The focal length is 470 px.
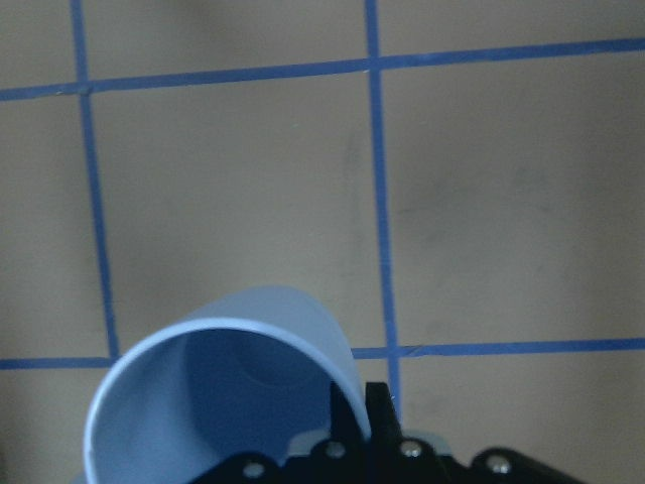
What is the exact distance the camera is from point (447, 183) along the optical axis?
0.38m

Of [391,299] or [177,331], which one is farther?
[391,299]

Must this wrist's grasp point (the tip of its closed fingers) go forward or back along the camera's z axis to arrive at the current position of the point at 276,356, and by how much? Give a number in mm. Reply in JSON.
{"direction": "forward", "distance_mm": 64}

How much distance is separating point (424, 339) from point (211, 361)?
23.4cm

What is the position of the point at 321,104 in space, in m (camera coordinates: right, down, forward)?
(-0.002, -0.111, 0.379)

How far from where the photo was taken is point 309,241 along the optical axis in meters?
0.39

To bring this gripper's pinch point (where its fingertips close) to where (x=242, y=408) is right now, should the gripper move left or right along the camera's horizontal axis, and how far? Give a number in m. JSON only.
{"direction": "left", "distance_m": 0.048}

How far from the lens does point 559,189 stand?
373mm

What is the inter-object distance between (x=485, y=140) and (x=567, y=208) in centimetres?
8.5

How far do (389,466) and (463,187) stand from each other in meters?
0.30

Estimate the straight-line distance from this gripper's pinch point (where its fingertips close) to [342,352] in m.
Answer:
0.02

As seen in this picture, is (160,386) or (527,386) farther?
(527,386)

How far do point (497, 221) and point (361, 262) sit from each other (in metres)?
0.12

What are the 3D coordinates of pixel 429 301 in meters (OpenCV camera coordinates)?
(0.088, 0.050, 0.391)

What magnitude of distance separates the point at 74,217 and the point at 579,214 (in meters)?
0.42

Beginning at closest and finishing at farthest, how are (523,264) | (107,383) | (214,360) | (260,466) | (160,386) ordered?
1. (260,466)
2. (107,383)
3. (160,386)
4. (214,360)
5. (523,264)

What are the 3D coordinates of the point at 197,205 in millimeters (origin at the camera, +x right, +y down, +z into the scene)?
(-108, -31, 396)

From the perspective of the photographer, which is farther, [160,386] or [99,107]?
[99,107]

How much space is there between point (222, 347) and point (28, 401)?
1.066 feet

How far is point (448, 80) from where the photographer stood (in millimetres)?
370

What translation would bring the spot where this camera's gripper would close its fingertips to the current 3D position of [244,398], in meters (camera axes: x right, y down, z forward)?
(-0.048, 0.013, 0.052)

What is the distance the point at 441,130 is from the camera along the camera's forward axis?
0.38 metres

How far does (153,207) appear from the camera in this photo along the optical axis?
399 millimetres

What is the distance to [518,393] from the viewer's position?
394 millimetres

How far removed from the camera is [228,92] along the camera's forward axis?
1.258ft

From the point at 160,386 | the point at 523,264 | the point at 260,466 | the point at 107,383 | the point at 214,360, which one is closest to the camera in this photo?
the point at 260,466

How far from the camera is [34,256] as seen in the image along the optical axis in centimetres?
41.1
